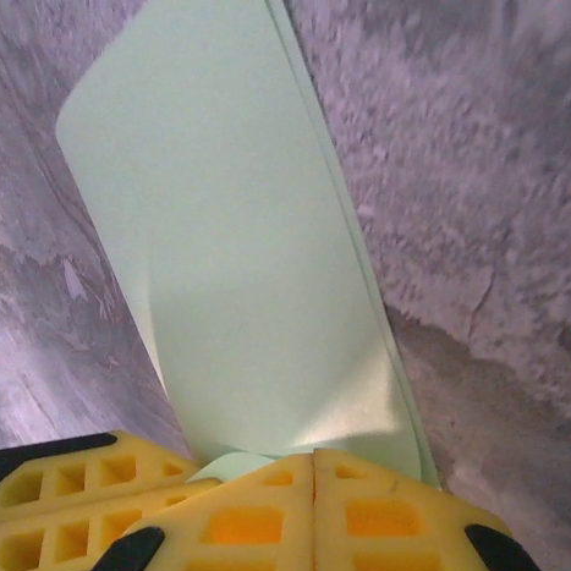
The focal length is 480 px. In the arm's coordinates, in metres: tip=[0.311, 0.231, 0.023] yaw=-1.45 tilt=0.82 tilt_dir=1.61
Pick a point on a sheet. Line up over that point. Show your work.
Sheet: at (247, 281)
Where the gripper would land: (338, 458)
Gap right in the picture: about -0.026 m
Gap up in the picture: about 0.032 m
Picture right, in the arm's axes = (cos(yaw), sin(yaw)) = (cos(-1.45), sin(-1.45)) = (0.121, -0.993)
Picture up, in the arm's axes = (-sin(yaw), cos(yaw)) = (0.993, 0.121)
Move = gap right * picture right + gap up * picture up = -0.026 * (0.121, -0.993) + 0.032 * (0.993, 0.121) = (0.029, 0.030) m
New position = tip + move = (0.311, 0.231) + (0.029, 0.030) = (0.340, 0.261) m
Length of the move = sqrt(0.029^2 + 0.030^2) = 0.042 m
Lined up to begin with (within 0.02 m)? 0.042 >= 0.02, so no
